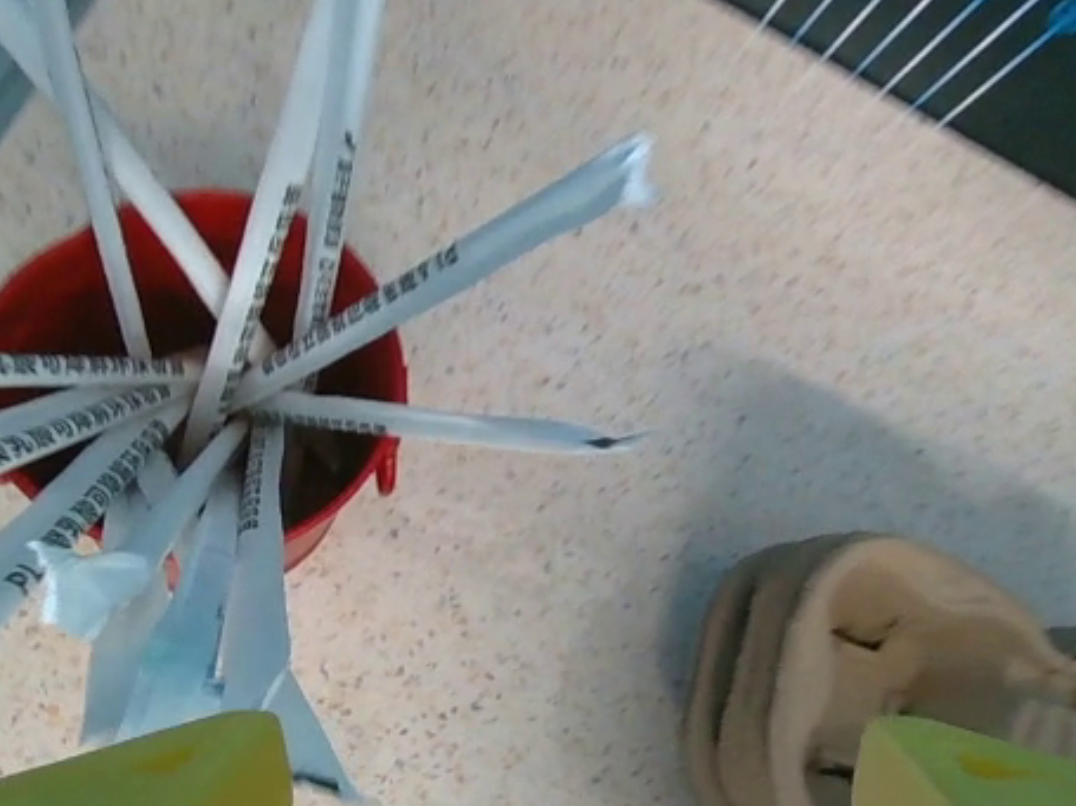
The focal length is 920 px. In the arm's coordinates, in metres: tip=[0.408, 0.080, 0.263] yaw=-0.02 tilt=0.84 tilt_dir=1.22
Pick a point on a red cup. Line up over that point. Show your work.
Red cup: pixel (50, 308)
Where the gripper would land: (326, 731)
Gap right in the picture ≈ -0.086 m
Gap up in the picture ≈ 0.100 m
Picture right, in the arm's axes = (cos(yaw), sin(yaw)) = (cos(-0.02), sin(-0.02)) = (1.000, -0.020)
Picture up, in the arm's axes = (-sin(yaw), cos(yaw)) = (0.020, 1.000)
Move = gap right × picture right + gap up × picture up = -0.086 × (1.000, -0.020) + 0.100 × (0.020, 1.000) = (-0.084, 0.102) m
New position = tip + move = (0.408, 0.080) + (-0.084, 0.102) = (0.324, 0.182) m
Length of the move = √((-0.084)² + 0.102²) = 0.132 m
Lined up already (within 0.02 m)? 0.132 ≥ 0.02, so no
